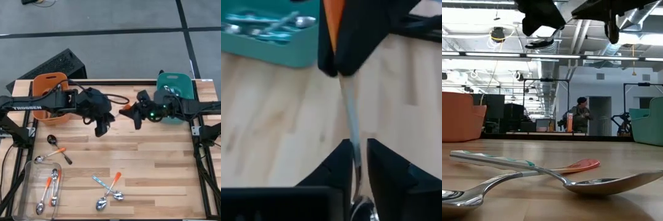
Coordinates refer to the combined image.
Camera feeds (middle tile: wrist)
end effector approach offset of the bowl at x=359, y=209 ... 148 mm.
